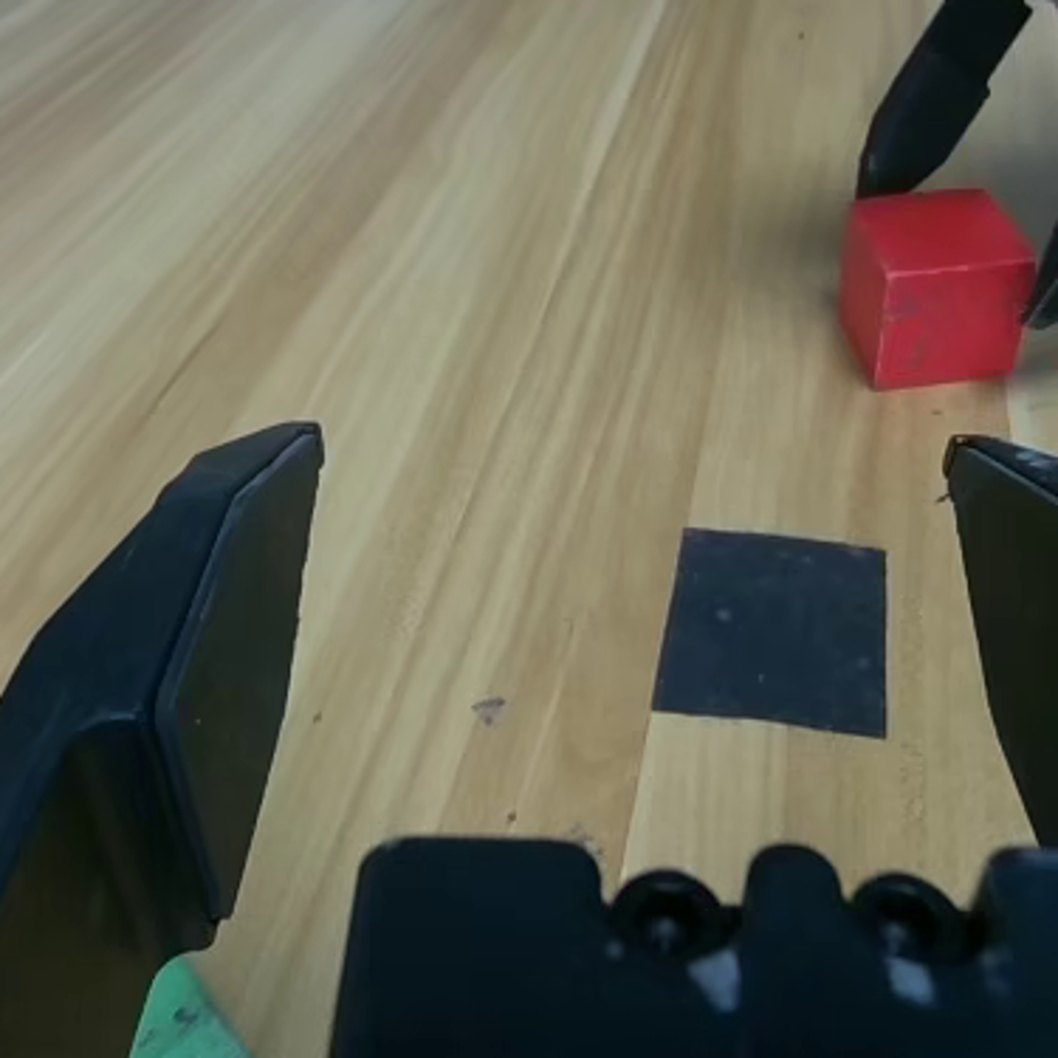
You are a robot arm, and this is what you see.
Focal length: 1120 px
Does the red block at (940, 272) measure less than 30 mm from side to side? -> no
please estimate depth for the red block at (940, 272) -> 0.29 m
